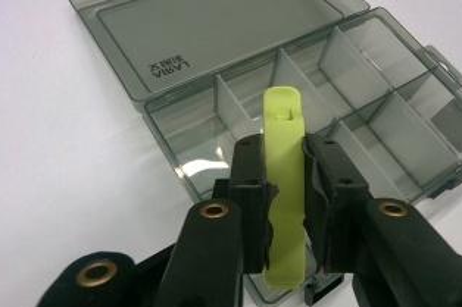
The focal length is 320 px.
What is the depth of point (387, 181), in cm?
18.3
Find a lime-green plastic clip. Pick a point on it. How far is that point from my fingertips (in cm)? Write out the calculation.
Where the fingertips would meet: pixel (290, 182), depth ≈ 11.2 cm
Lime-green plastic clip: pixel (284, 125), depth ≈ 9.5 cm
Forward = object depth − fingertip depth = 9.5 − 11.2 = -1.7 cm
Right of the fingertips ≈ -0.3 cm
Down from the fingertips ≈ -1.7 cm
Distance = √(forward² + right² + down²) = √((-1.7)² + (-0.3)² + (-1.7)²) = 2.4 cm
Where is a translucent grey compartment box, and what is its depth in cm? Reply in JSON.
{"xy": [197, 62], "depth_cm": 23.6}
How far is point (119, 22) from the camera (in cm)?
24.7
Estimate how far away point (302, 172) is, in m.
0.10
